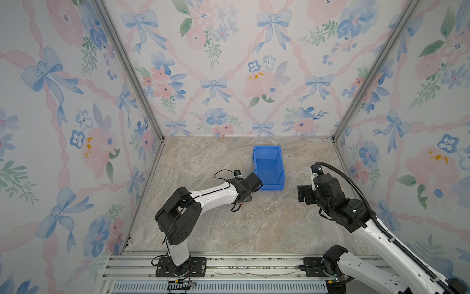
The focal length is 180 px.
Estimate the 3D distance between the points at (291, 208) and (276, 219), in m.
0.104
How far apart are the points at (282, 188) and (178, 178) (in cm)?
57.5
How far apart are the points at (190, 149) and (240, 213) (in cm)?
52.0
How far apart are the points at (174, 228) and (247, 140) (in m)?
0.839
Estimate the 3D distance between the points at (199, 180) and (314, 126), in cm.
81.2
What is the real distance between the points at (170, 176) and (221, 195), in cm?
56.3
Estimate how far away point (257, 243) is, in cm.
82.0
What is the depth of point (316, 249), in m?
0.805
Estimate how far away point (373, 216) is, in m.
0.488
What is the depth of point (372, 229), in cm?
47.0
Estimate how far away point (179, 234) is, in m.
0.463
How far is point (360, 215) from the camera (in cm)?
49.4
